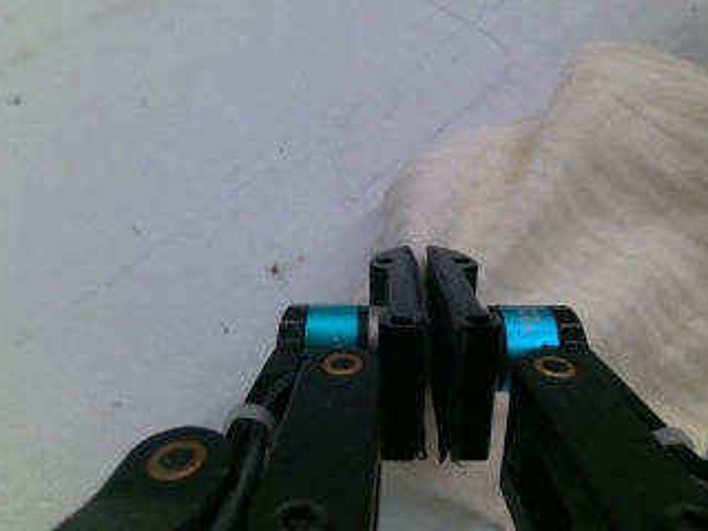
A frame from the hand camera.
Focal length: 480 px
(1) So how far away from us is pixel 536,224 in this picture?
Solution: 0.135 metres
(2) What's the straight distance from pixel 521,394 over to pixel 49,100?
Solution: 0.245 metres
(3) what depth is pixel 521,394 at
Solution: 0.069 metres
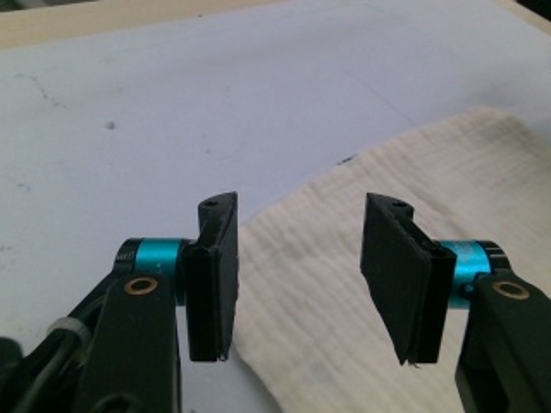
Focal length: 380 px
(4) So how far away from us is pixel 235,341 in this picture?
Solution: 0.160 metres
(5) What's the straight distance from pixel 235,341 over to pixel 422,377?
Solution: 0.086 metres
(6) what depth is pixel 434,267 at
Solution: 0.073 metres
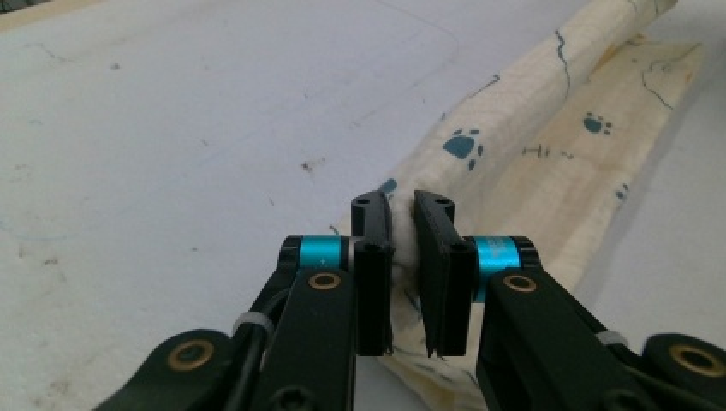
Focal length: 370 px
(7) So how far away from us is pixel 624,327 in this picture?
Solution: 0.143 metres
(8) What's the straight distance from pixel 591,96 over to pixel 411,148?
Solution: 0.122 metres
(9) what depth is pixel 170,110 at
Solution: 0.214 metres
